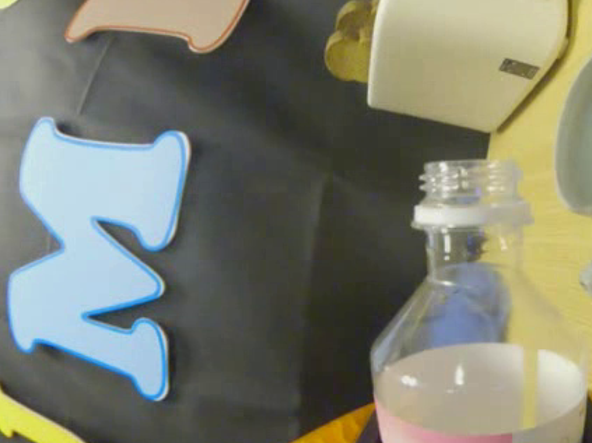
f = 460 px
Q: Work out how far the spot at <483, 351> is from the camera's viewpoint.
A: Looks like 3.7 in.
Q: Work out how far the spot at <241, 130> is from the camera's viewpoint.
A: Looks like 22.1 in.
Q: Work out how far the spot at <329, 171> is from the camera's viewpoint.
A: Looks like 21.4 in.
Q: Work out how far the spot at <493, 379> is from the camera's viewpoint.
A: Looks like 3.6 in.
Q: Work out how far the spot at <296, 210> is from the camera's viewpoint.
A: Looks like 21.5 in.
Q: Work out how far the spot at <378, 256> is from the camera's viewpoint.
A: Looks like 20.8 in.
